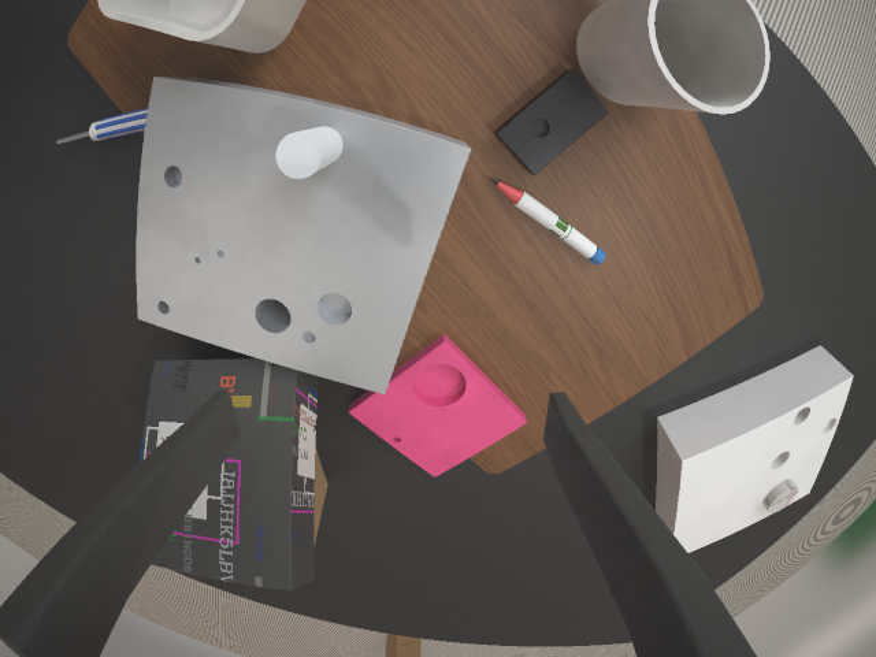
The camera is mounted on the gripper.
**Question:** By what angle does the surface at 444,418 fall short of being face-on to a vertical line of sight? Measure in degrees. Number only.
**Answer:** 0

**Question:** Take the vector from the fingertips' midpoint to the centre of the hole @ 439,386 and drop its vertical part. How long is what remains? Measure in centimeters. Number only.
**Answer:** 10

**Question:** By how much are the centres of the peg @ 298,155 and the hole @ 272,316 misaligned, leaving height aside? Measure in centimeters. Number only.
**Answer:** 11

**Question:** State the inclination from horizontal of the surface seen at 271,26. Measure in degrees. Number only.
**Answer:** 90

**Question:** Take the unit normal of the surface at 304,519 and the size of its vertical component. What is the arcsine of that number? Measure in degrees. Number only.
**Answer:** 0

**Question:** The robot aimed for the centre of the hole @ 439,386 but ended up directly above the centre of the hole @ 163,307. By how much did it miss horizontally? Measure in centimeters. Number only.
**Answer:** 20

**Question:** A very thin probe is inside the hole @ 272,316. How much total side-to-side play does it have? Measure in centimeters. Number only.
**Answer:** 2

